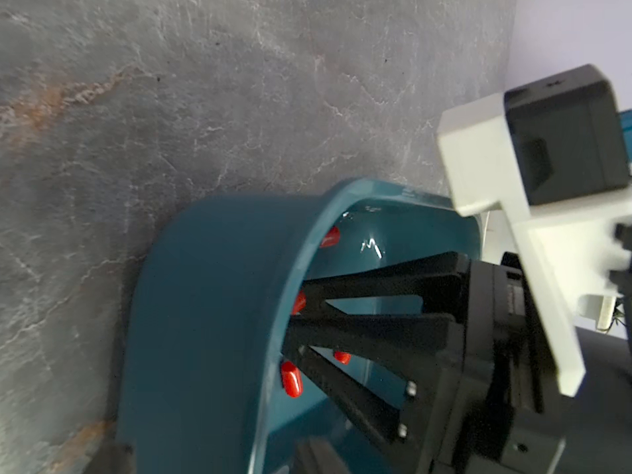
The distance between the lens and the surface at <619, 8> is 71.2 cm.
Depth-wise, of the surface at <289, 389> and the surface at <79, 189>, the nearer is the surface at <79, 189>.
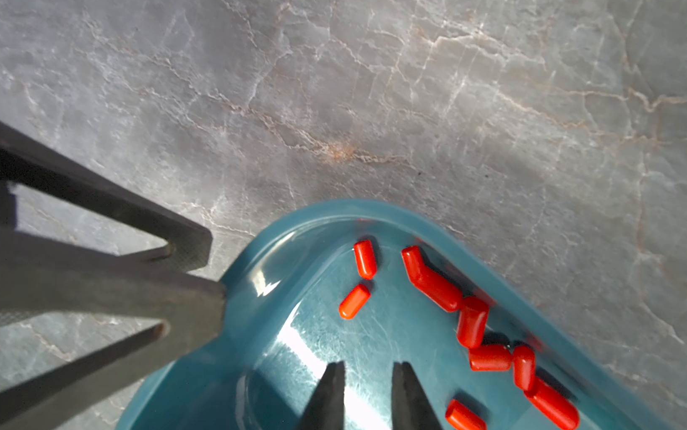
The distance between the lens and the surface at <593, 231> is 12.8 cm.
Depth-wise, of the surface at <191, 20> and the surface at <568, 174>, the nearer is the surface at <568, 174>.
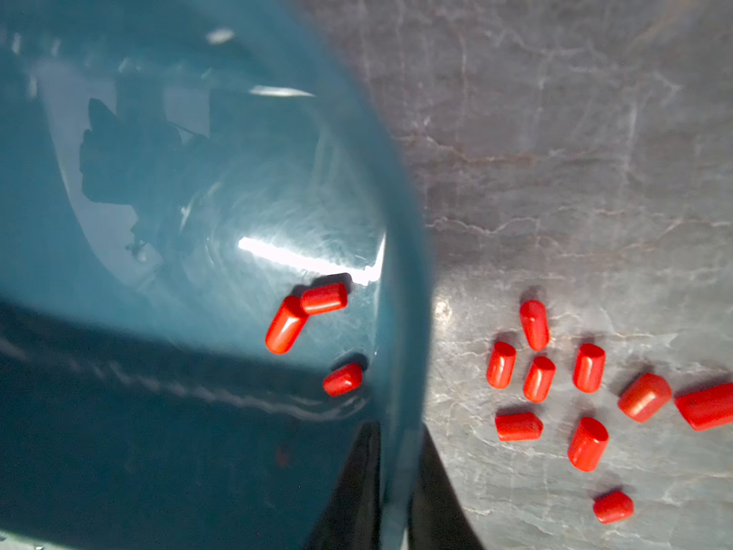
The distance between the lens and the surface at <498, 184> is 9.9 cm.
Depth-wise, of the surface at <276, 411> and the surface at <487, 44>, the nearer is the surface at <487, 44>.
